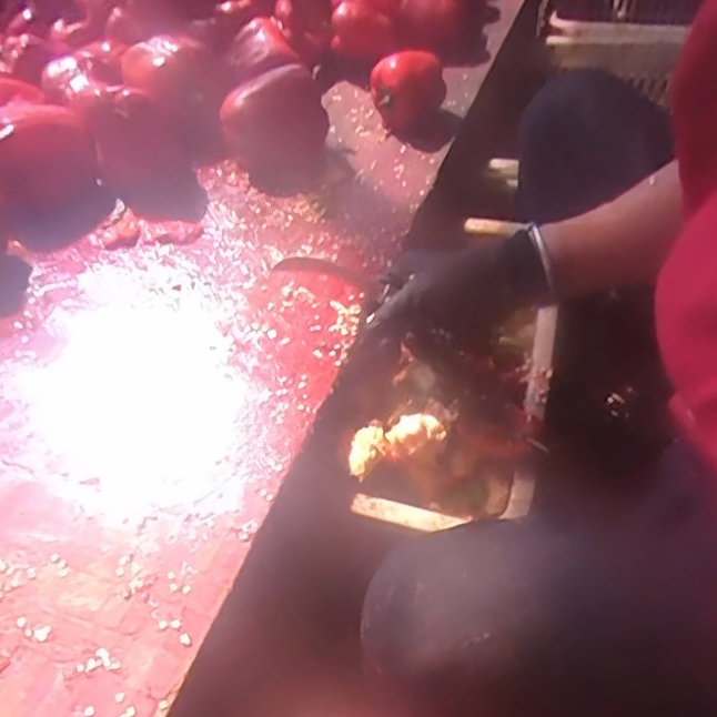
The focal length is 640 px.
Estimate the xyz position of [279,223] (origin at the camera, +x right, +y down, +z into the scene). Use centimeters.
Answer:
(-7.6, -13.0, 61.5)

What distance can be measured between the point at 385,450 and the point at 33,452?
0.257m

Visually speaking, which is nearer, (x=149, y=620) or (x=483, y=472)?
(x=149, y=620)

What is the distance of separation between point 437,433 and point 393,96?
0.378 m

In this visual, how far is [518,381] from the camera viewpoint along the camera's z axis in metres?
0.545

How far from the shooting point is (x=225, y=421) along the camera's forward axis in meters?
0.468

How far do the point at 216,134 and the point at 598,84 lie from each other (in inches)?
17.64

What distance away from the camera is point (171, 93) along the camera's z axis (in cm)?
64.0

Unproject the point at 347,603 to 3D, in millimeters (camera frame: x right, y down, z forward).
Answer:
(-11, 264, 689)

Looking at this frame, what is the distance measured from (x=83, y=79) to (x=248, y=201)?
0.847 feet

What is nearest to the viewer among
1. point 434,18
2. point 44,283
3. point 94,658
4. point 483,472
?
point 94,658

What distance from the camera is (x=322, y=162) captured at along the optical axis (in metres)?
0.678

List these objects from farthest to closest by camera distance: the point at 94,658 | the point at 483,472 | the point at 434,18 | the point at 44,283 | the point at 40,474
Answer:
1. the point at 434,18
2. the point at 44,283
3. the point at 483,472
4. the point at 40,474
5. the point at 94,658

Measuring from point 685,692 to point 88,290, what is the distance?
0.535m

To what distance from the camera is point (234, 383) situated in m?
0.494

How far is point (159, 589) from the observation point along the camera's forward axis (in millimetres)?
390

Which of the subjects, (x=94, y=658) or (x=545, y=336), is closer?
(x=94, y=658)

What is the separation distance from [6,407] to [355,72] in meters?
0.525

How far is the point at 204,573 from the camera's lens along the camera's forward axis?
0.397 m

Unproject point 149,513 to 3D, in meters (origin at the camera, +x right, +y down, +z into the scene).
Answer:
(-0.139, 0.103, 0.424)

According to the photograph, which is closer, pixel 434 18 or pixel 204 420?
pixel 204 420

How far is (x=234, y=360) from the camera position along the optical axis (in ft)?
1.670

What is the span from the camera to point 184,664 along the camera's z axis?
1.196 ft
